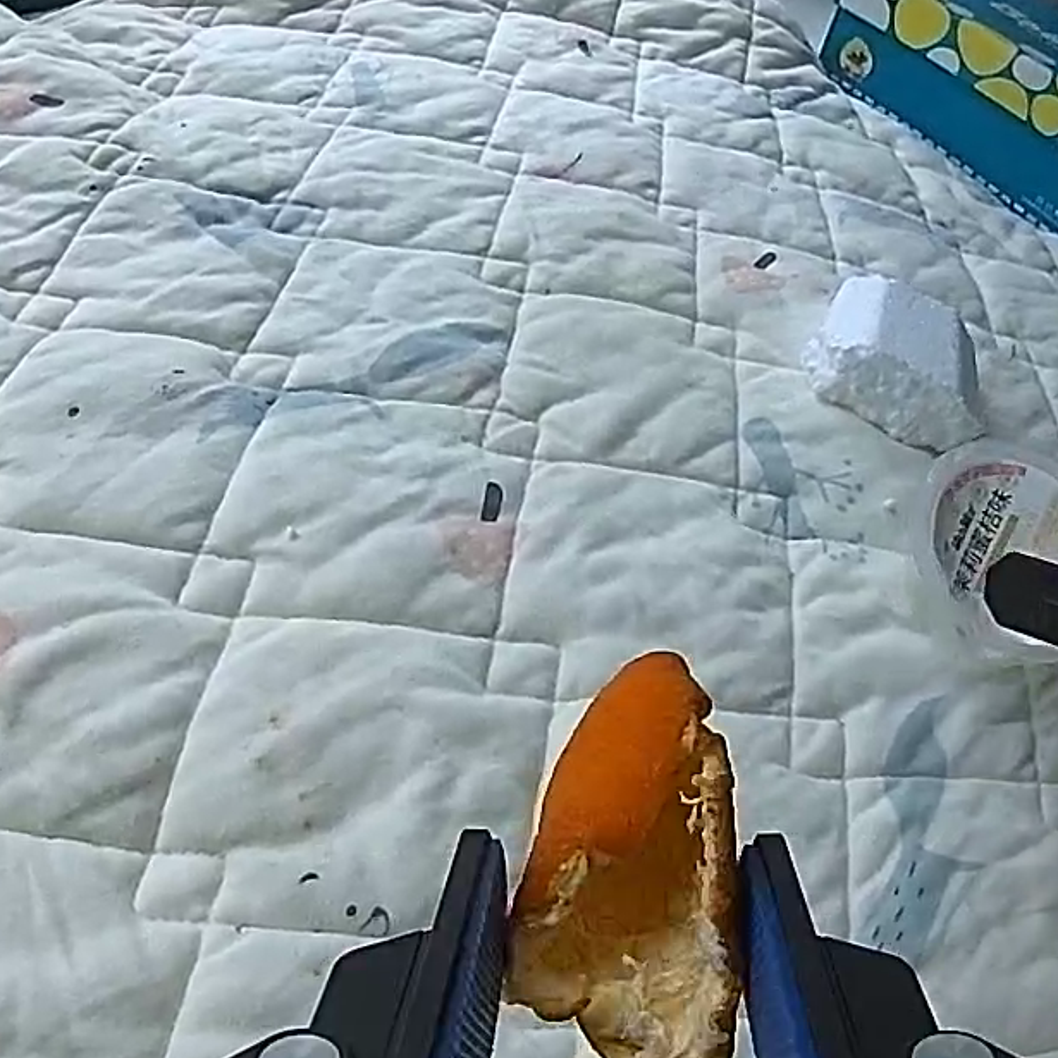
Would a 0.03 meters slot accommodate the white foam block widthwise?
Nope
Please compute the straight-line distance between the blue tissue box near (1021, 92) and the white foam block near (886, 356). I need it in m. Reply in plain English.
My estimate is 0.268 meters.
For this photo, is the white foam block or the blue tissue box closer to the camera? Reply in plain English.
It's the white foam block.
